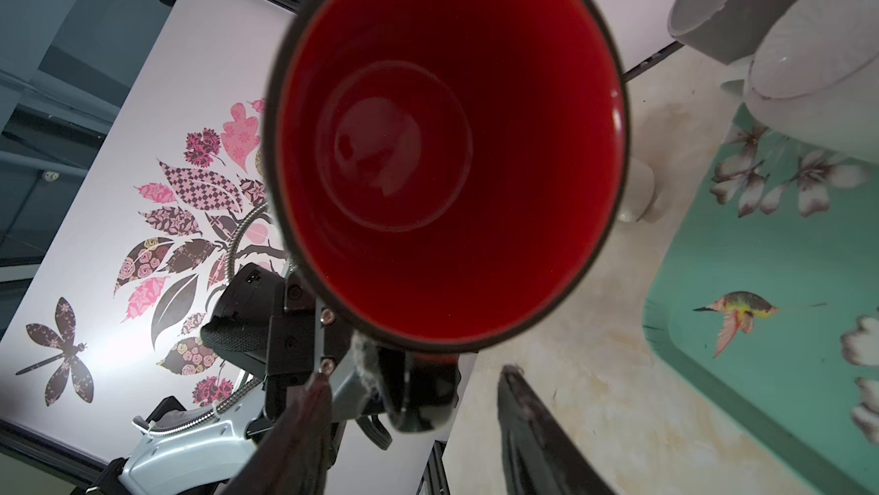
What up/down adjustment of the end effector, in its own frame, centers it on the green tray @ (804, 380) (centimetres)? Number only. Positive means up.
-9.5
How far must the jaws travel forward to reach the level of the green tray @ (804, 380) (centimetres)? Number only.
7.5
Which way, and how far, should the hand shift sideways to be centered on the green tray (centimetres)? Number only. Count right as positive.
23.7
